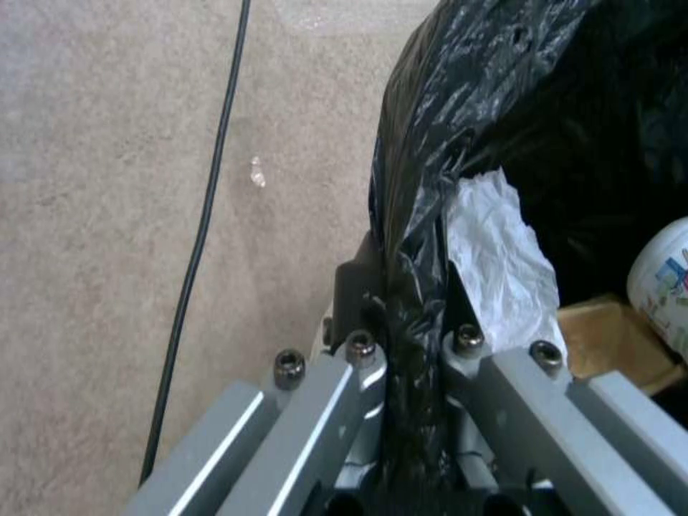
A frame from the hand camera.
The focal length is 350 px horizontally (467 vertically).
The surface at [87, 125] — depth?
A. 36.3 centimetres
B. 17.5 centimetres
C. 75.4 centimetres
A
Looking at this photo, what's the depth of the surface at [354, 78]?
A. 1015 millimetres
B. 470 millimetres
B
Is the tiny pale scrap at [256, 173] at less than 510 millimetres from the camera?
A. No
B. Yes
B
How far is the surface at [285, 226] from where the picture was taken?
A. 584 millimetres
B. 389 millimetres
B
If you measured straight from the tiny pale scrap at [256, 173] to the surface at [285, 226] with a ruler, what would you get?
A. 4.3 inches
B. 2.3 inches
B
